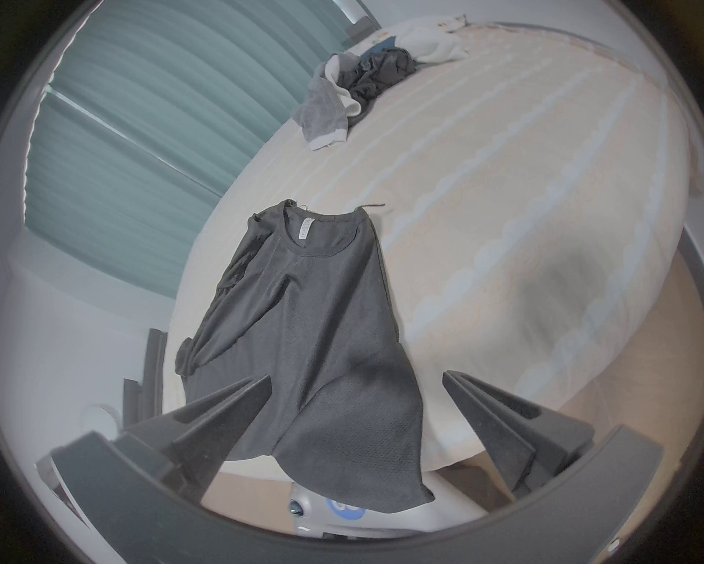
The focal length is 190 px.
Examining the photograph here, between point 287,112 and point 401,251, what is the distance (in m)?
1.638

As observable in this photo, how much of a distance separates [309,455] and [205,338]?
338 mm

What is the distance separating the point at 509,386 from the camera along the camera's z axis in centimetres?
8.3

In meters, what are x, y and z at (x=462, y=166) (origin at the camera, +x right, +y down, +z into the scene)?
(0.105, -0.109, 0.146)

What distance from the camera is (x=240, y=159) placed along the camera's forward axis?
1.228 meters

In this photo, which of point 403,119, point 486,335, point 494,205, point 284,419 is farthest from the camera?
point 403,119

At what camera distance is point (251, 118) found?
1024mm

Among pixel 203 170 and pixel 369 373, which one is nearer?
pixel 369 373

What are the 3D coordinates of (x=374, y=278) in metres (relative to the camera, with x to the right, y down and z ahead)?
(0.020, -0.003, 0.156)

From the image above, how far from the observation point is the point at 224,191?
4.497ft

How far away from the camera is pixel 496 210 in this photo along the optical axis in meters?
0.117

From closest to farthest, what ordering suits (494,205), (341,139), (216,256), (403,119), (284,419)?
1. (494,205)
2. (284,419)
3. (403,119)
4. (341,139)
5. (216,256)

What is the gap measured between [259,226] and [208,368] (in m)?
0.288

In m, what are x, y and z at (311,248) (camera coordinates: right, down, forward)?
(-0.046, -0.040, 0.221)

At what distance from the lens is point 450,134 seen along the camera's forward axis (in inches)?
6.56

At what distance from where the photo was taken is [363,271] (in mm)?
168

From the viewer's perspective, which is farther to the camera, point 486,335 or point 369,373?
point 369,373

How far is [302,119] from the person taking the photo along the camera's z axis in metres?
0.332

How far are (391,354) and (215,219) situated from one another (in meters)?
1.146

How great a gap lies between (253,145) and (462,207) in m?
1.693

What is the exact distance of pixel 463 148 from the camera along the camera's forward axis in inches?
5.98

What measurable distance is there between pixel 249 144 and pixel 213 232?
0.968 meters

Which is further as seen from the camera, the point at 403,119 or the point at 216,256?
the point at 216,256
